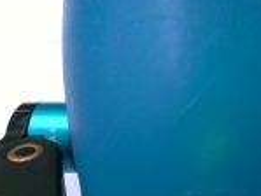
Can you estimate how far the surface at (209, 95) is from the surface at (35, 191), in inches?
Roughly 1.4in
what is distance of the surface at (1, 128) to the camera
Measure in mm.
Roughly 295mm
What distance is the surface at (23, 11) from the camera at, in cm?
Roughly 33.9cm
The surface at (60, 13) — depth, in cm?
Roughly 33.3cm
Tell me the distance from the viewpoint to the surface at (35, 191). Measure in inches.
Roughly 2.8in
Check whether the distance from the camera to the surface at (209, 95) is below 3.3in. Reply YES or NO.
YES
